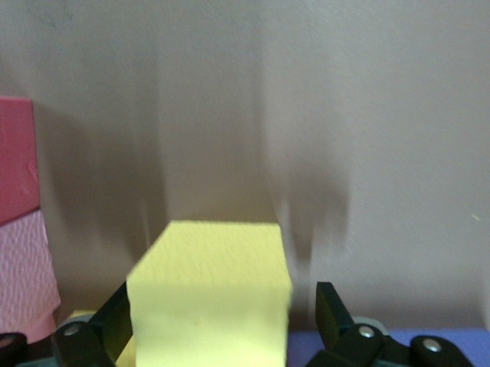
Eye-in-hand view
Operator: Gripper-to-yellow block seen at (x=210, y=295) alignment offset, please. (in mm) Tell me briefly.
Robot: Slide 3 mm to the left and 27 mm up.
Operator: How far is the yellow block seen at (x=210, y=295) from where the picture was taken (mm)? Tell me briefly.
Robot: Close to 108 mm.
